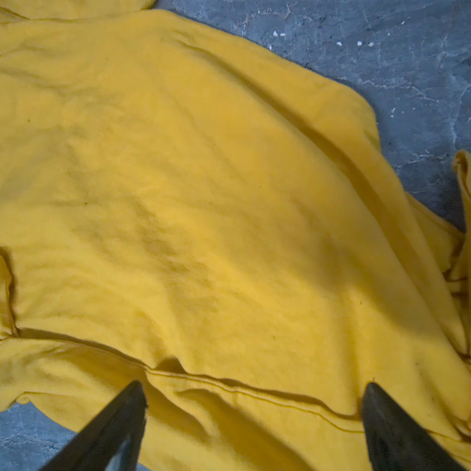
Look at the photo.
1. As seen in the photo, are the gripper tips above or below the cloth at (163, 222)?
below
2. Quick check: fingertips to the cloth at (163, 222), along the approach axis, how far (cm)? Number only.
13.3
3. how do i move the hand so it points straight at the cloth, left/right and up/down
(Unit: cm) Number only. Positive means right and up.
[-7.8, 0.4]
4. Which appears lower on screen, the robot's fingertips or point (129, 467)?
point (129, 467)
